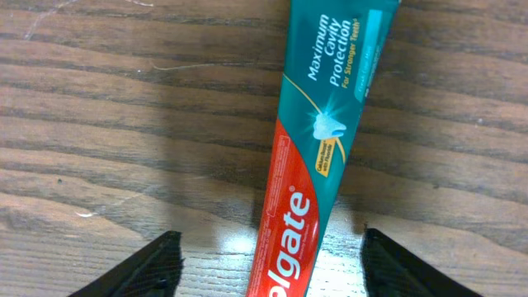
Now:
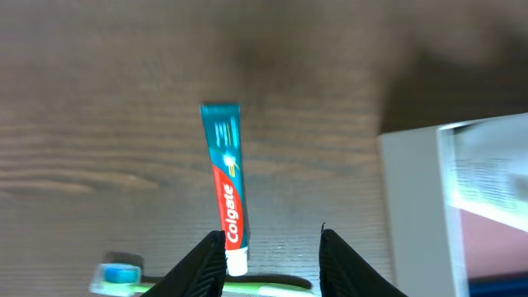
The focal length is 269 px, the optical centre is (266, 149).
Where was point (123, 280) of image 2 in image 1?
out of view
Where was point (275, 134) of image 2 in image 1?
[428, 155]
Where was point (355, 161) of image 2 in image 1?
out of view
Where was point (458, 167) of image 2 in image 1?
out of view
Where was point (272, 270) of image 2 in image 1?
out of view
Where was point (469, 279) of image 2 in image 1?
out of view
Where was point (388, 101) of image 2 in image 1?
out of view
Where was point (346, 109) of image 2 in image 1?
out of view
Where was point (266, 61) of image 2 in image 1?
out of view
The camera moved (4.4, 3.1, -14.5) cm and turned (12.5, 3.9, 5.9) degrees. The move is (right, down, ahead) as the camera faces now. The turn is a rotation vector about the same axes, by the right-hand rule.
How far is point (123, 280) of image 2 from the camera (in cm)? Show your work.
In image 1: out of view, so can't triangulate
Depth ~ 23.4 cm
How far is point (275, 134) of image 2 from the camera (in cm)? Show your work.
In image 1: (428, 155)
Lens distortion: small
Without the rotation = (428, 155) rotated by (-12.5, -3.9, -5.9) degrees = (410, 198)
Shift in x = 410 - 275 = 135 px
Pixels from centre = 410 - 266 = 144 px
Depth = (focal length * move right - pixels from centre * move ahead) / shift = (269 * 4.4 - 144 * (-14.5)) / 135 = (1183.6 - (-2088)) / 135 = 3271.6 / 135 = 24.2 cm
